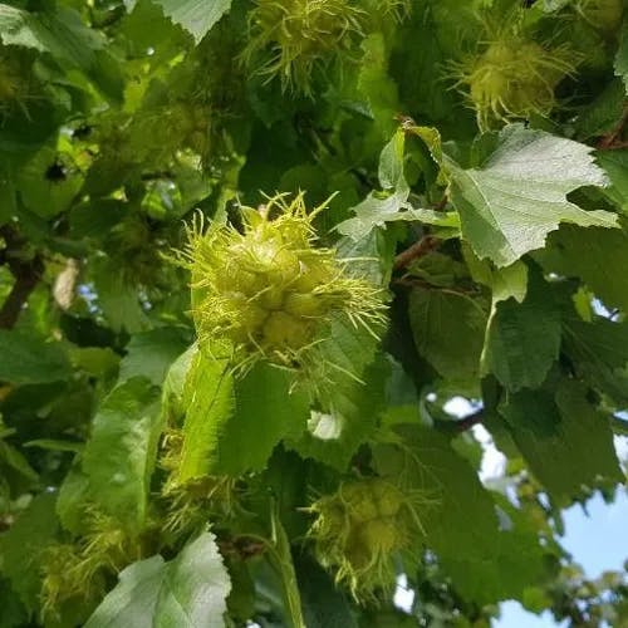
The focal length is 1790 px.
| nearer the camera, the green leaf at 454,513 or the twig at 460,423 | The green leaf |
| depth reading for the brown stem at 416,251 | 0.68 meters |
| the brown stem at 416,251 to the spiky husk at 273,286 dist | 0.12 meters |
| the spiky husk at 273,286 range from camera | 0.58 meters |
| farther from camera (the surface at 397,450 vs the surface at 114,307) | The surface at 114,307 |
| the surface at 535,20 z-depth | 0.69 meters |
